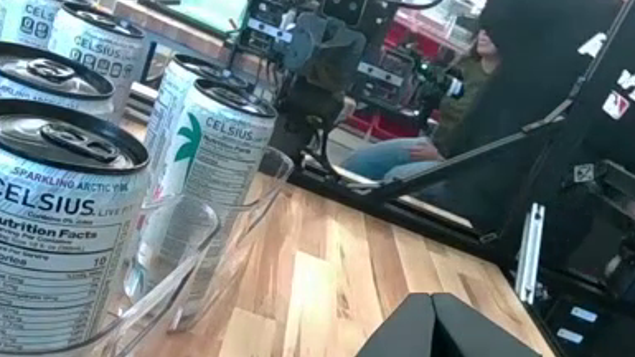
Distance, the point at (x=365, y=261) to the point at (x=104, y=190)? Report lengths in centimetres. 44.9 centimetres
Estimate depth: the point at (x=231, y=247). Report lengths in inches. 15.2 inches
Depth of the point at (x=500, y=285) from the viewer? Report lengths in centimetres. 71.0 centimetres
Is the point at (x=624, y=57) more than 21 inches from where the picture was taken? Yes
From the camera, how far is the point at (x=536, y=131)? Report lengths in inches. 28.9 inches
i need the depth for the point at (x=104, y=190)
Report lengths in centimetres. 18.2 centimetres
